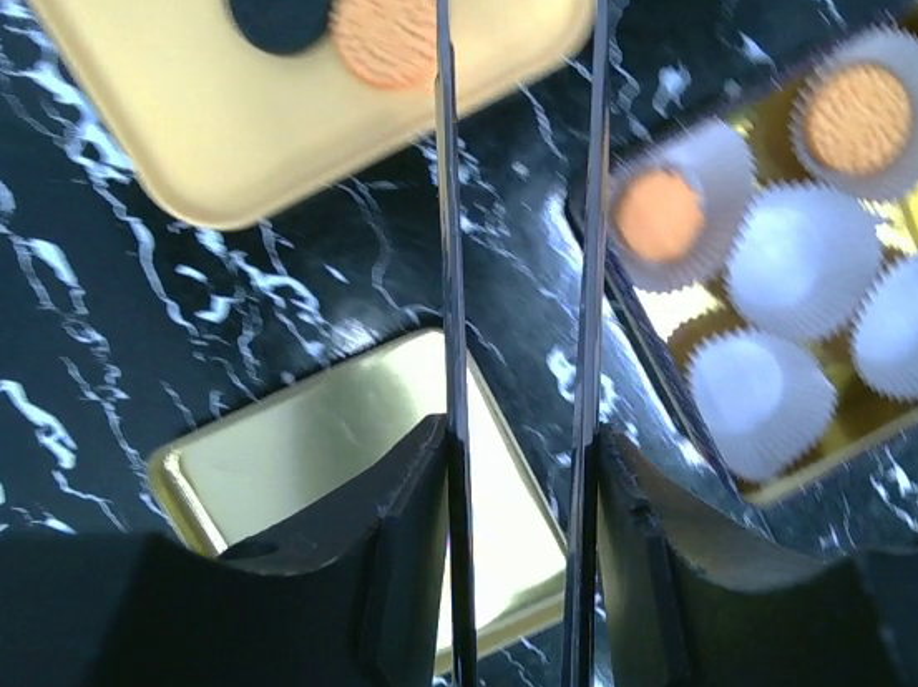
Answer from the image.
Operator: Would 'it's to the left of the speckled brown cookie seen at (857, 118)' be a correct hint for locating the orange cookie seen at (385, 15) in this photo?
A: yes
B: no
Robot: A
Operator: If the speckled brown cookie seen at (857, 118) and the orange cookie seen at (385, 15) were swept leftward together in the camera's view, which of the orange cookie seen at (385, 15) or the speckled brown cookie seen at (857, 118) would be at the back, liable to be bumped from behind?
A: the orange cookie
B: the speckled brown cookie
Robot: B
